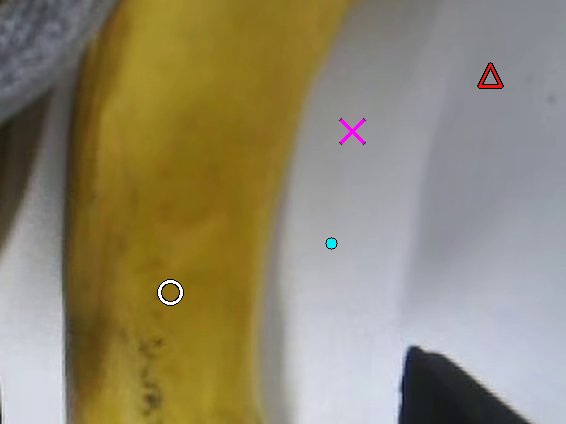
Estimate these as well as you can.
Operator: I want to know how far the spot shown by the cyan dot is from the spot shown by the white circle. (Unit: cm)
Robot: 4.7
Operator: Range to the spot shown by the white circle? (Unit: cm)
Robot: 11.6
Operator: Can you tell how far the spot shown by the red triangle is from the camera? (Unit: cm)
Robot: 14.6
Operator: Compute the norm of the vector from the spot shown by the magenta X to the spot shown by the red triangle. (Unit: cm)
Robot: 2.6
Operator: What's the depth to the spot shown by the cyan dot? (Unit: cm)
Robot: 15.5
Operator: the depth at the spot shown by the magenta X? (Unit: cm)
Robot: 14.9
